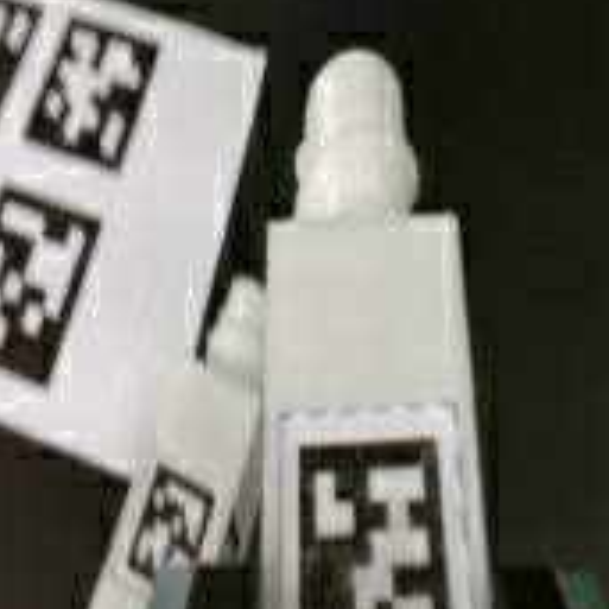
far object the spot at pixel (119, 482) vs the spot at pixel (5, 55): The spot at pixel (5, 55).
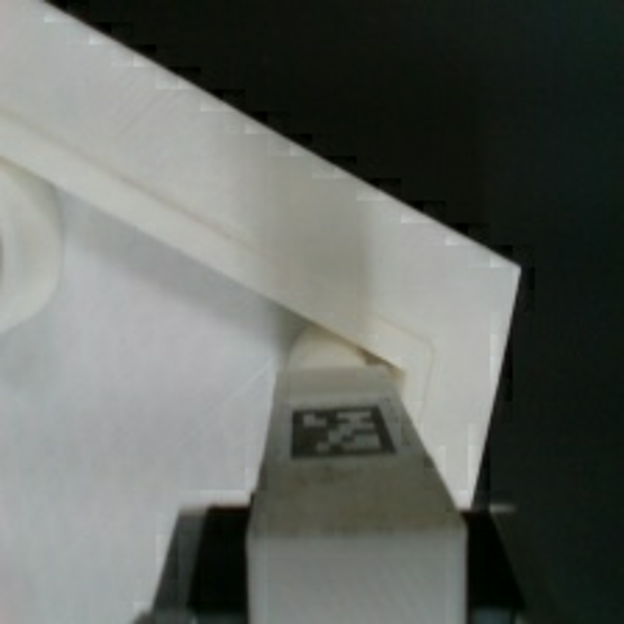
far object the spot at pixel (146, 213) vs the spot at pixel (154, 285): The spot at pixel (154, 285).
